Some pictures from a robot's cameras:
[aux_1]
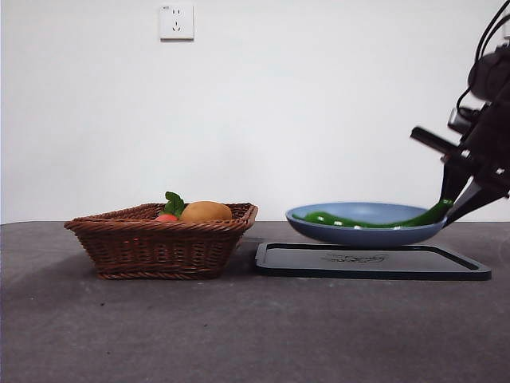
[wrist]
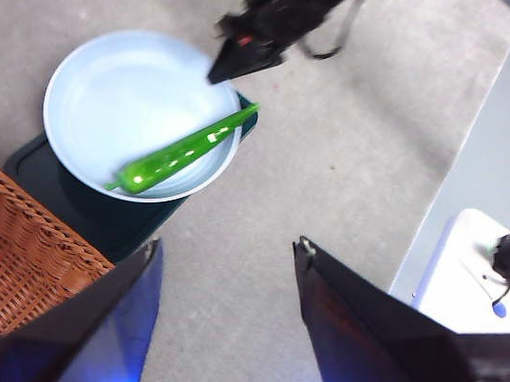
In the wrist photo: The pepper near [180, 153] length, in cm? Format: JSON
{"estimate_cm": 17.5}

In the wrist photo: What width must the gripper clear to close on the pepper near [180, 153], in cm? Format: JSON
{"estimate_cm": 2.9}

